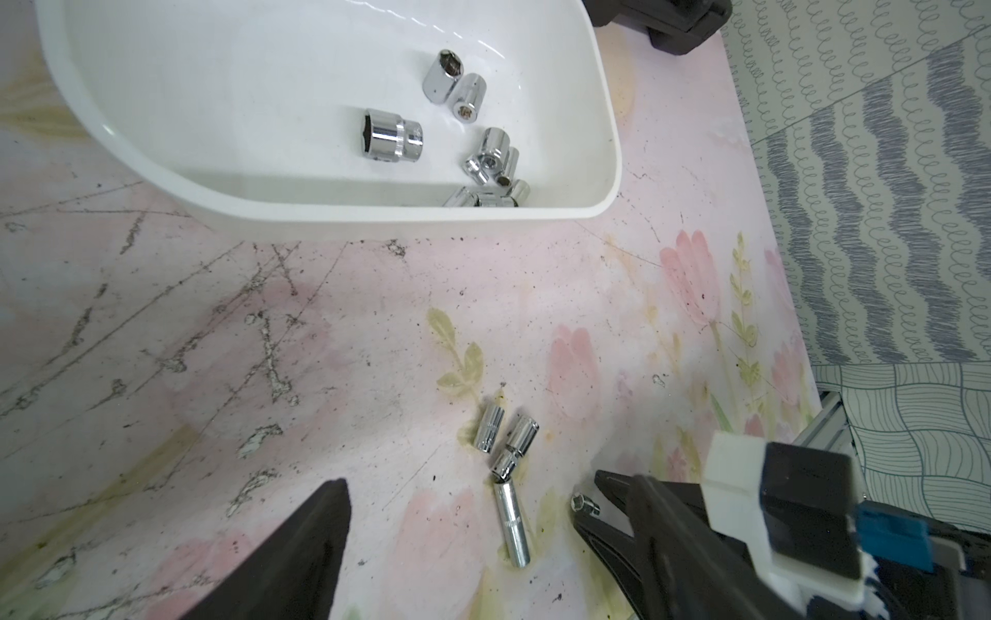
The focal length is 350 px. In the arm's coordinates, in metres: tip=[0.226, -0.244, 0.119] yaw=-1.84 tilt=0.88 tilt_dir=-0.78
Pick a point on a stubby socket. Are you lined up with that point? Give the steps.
Stubby socket: pixel (390, 136)
Going straight down, the gripper lands at: (386, 454)
Offset right in the image: about -0.016 m
Offset up in the image: about 0.164 m
Image right, in the arm's axes = (cos(yaw), sin(yaw)) = (cos(-1.84), sin(-1.84)) = (-0.266, -0.964)
Image up, in the arm's axes = (-sin(yaw), cos(yaw)) = (0.964, -0.266)
Move = offset right * image right + offset up * image up = -0.016 * (-0.266, -0.964) + 0.164 * (0.964, -0.266) = (0.162, -0.028) m
Target = tip + move = (0.226, -0.244) + (0.162, -0.028) = (0.388, -0.272) m
Length of the move = sqrt(0.162^2 + (-0.028)^2) = 0.164 m
Lined up (within 0.02 m)? 0.164 >= 0.02, so no
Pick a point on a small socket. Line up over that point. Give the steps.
Small socket: pixel (469, 93)
Going straight down, the gripper lands at: (386, 454)
Offset right in the image: about 0.033 m
Offset up in the image: about 0.215 m
Image right, in the arm's axes = (cos(yaw), sin(yaw)) = (cos(-1.84), sin(-1.84)) = (-0.266, -0.964)
Image up, in the arm's axes = (-sin(yaw), cos(yaw)) = (0.964, -0.266)
Move = offset right * image right + offset up * image up = 0.033 * (-0.266, -0.964) + 0.215 * (0.964, -0.266) = (0.198, -0.089) m
Target = tip + move = (0.226, -0.244) + (0.198, -0.089) = (0.424, -0.333) m
Length of the move = sqrt(0.198^2 + (-0.089)^2) = 0.217 m
Lined up already (within 0.02 m)? 0.217 >= 0.02, so no
